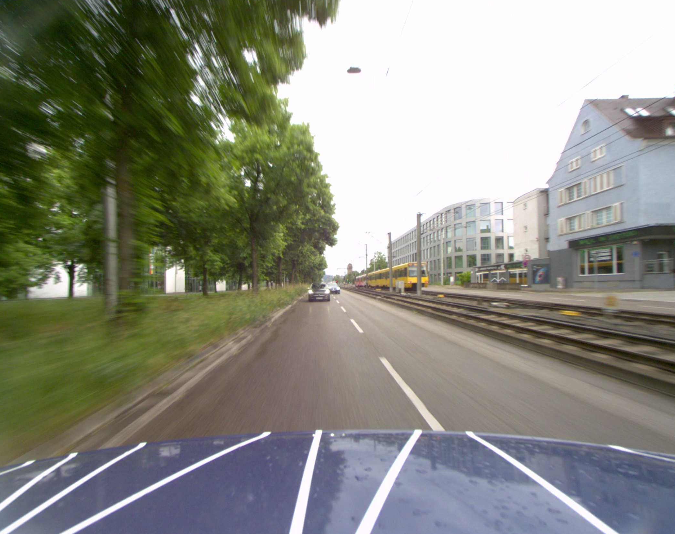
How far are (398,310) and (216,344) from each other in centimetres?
1062

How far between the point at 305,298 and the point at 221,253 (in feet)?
29.2

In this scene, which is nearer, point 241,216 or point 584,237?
point 241,216

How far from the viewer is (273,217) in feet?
50.4

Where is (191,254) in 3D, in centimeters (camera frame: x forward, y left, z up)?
(1925, 987, 81)

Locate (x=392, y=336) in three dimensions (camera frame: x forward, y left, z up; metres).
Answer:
(8.51, -1.57, -2.03)

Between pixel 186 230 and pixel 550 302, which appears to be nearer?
pixel 186 230

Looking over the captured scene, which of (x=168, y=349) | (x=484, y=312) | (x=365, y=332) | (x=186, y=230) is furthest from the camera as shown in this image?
(x=186, y=230)

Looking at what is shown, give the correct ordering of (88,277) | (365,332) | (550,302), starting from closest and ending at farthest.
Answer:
(365,332) < (550,302) < (88,277)

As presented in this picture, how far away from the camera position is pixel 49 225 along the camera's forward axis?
29.4 ft

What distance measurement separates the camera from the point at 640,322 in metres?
9.75

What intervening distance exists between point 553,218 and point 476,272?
659 inches

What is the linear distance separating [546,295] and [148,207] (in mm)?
27952

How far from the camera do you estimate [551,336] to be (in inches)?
324

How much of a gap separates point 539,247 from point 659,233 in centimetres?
1687

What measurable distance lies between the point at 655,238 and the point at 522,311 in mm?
18648

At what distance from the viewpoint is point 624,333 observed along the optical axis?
8.26 m

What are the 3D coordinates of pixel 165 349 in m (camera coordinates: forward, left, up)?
(4.31, 2.67, -1.27)

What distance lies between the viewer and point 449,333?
894cm

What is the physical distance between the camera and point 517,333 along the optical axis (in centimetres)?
816

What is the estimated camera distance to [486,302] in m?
18.8

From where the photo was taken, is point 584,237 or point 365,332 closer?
point 365,332

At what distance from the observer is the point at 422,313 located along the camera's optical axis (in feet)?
41.5
